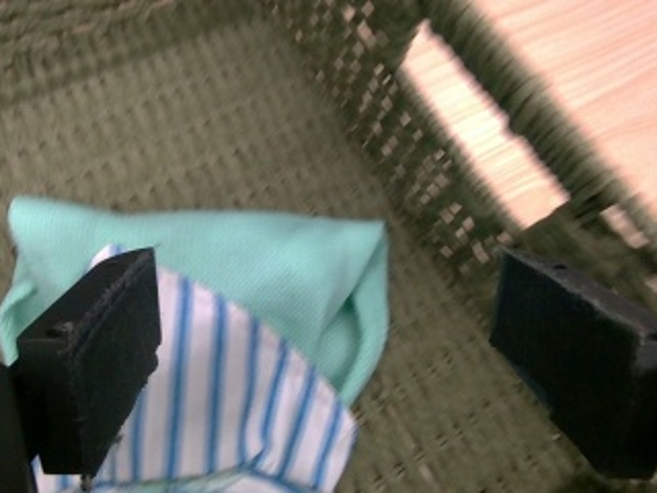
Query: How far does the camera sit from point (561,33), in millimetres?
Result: Approximately 304 millimetres.
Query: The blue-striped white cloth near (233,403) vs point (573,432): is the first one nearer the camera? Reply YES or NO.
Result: NO.
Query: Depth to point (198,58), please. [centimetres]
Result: Approximately 25.7 centimetres.
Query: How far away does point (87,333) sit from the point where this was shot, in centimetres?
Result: Approximately 6.4 centimetres.
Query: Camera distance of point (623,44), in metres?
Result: Approximately 0.307 metres.
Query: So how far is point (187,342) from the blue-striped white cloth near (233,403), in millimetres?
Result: Approximately 31 millimetres.
